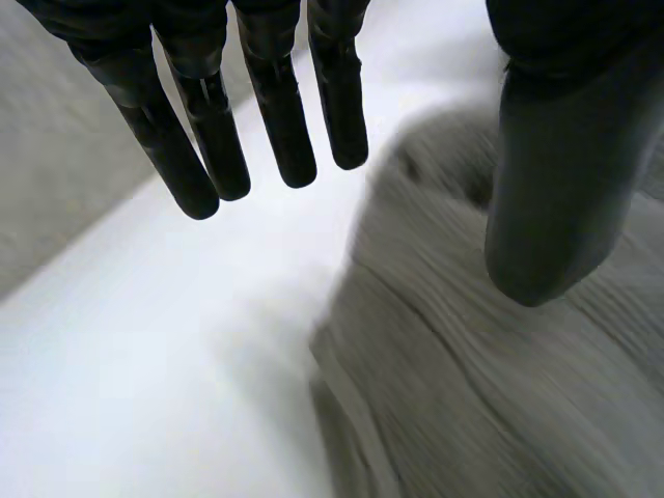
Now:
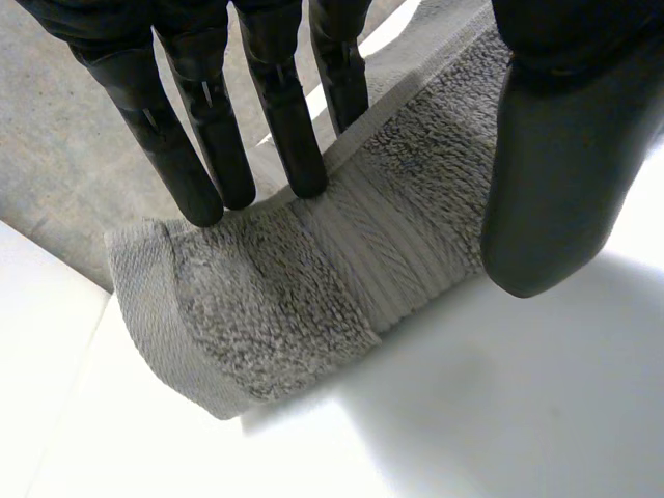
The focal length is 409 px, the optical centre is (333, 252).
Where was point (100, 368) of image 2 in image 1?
out of view
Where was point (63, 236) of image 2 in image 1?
out of view
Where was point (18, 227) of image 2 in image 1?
out of view
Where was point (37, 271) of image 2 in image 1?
out of view
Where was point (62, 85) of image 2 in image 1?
out of view
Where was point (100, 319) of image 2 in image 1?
out of view
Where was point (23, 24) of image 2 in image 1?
out of view
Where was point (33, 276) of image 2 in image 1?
out of view
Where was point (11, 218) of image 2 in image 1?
out of view
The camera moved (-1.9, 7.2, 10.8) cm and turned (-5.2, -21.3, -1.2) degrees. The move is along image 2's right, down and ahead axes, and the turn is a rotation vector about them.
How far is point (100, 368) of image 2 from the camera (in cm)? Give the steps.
In image 1: out of view, so can't triangulate
Depth ≈ 42.2 cm
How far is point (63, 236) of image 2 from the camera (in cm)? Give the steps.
In image 1: out of view, so can't triangulate
Depth ≈ 60.2 cm
